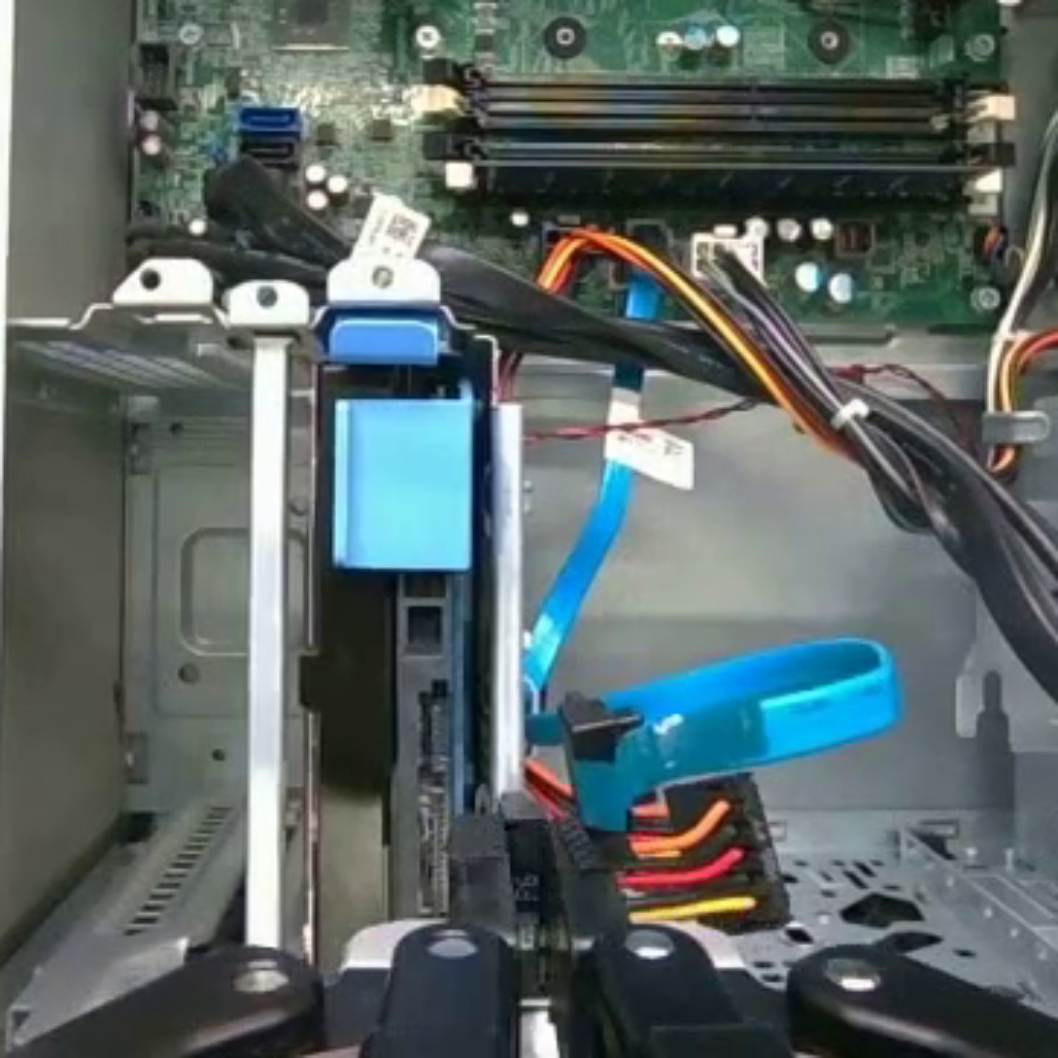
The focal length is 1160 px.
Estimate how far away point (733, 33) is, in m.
0.319
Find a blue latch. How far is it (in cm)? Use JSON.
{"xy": [776, 703], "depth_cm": 18.5}
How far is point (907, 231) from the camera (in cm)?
32.3
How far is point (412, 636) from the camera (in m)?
0.184
